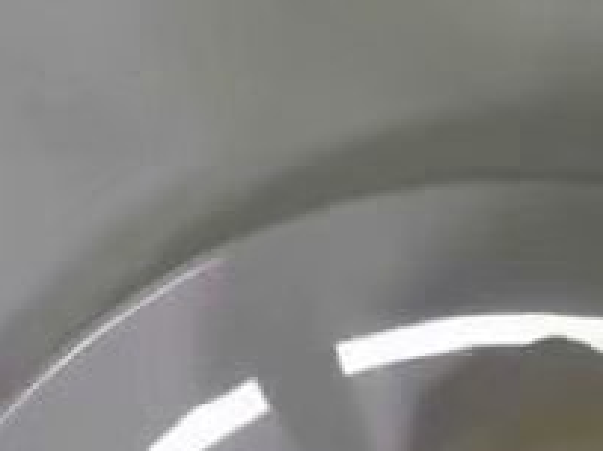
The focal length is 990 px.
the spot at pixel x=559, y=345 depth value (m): 0.23
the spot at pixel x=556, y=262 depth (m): 0.23
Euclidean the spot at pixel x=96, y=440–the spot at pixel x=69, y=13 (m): 0.11
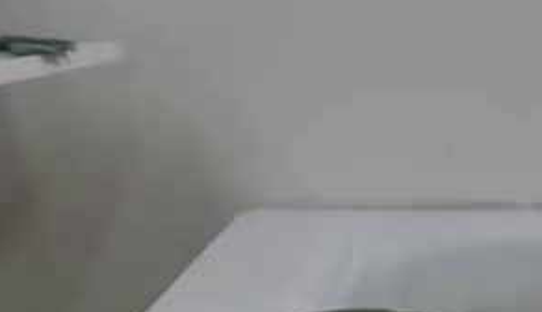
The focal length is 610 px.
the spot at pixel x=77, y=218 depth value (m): 0.86
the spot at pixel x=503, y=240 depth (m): 0.59
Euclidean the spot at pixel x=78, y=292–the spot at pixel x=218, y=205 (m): 0.26
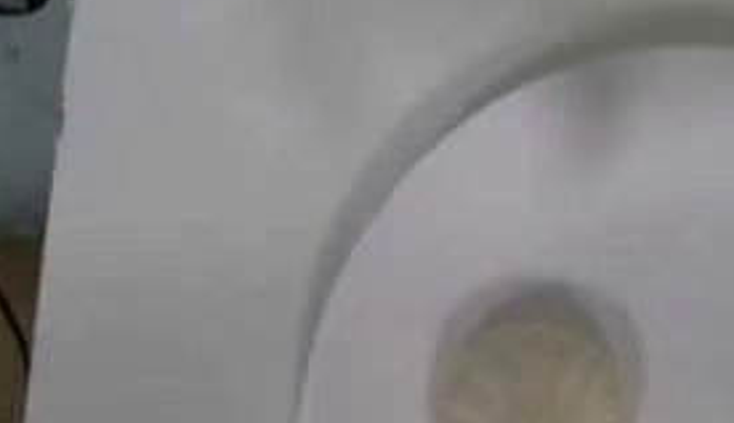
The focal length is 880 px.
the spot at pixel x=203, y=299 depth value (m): 0.37
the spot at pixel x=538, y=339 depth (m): 0.34
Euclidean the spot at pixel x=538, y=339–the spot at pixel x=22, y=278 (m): 0.83
